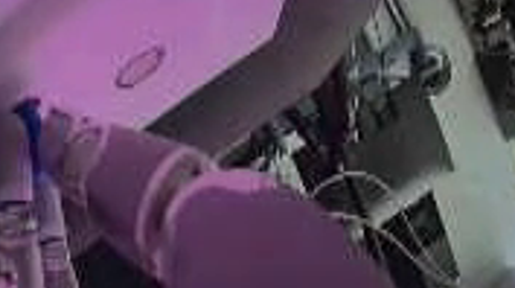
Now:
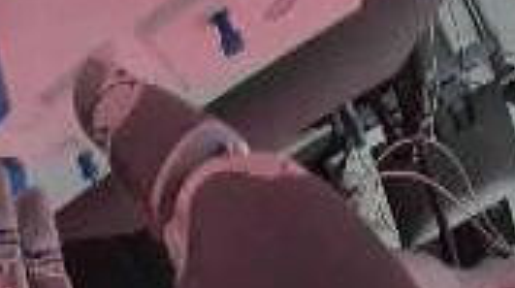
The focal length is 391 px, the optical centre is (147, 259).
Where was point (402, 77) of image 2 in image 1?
[325, 84]
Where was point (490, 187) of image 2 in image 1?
[415, 180]
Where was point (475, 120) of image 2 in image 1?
[398, 116]
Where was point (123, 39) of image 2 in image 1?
out of view
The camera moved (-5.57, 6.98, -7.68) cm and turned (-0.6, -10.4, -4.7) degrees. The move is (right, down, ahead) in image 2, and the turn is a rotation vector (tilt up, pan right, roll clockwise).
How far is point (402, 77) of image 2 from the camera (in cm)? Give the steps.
In image 1: (325, 84)
Lens distortion: too large to triangulate
Depth ~ 65.6 cm
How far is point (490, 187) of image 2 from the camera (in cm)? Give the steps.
In image 1: (415, 180)
Lens distortion: too large to triangulate
Depth ~ 119.0 cm
